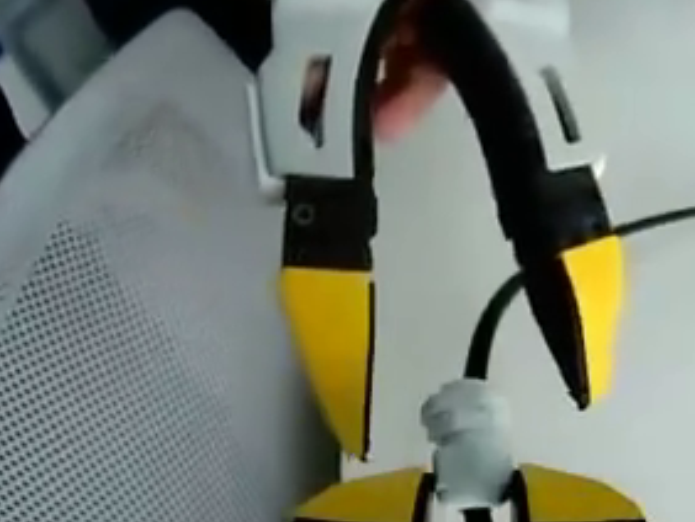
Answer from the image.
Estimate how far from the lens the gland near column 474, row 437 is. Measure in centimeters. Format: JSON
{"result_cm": 11.2}
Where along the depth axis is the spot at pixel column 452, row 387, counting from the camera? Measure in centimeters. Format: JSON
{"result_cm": 12.2}
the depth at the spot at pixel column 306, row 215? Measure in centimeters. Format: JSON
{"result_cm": 12.7}
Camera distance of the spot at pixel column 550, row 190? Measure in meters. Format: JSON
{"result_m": 0.131}
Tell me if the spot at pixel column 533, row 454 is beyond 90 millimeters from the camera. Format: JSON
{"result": true}
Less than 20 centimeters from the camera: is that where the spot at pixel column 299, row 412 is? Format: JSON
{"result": false}
